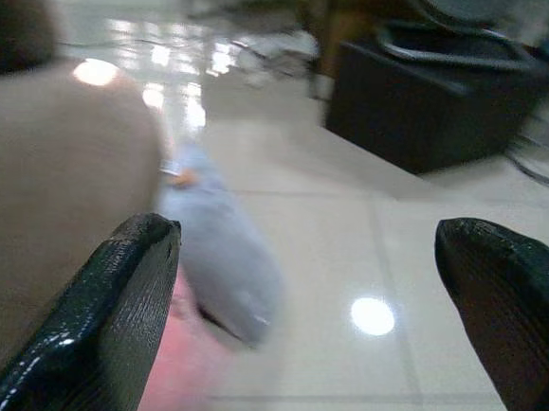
Q: Depth of pixel <511, 346> from the viewer in cm? Answer in a sentence.
A: I'd say 7.2 centimetres.
Q: Is it more than 180 centimetres from the camera to pixel <361, 191>? (yes/no)
A: No
Q: How far away does pixel <271, 210> sit from the point where this was shot in cm? Tell me briefly.
A: Around 99.5 centimetres.
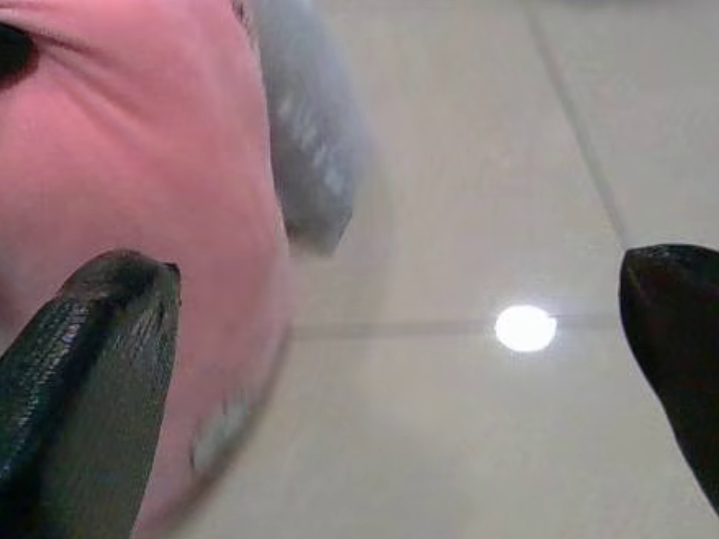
Q: Depth of pixel <233, 510> from the viewer in cm? Answer in a sentence.
A: I'd say 51.5 centimetres.
Q: Is it more than 77 centimetres from the camera to pixel <194, 48>? (yes/no)
A: No
Q: How far away does pixel <148, 31> sit from the point where this was shot in cm? Tell me briefly.
A: Around 31.4 centimetres.
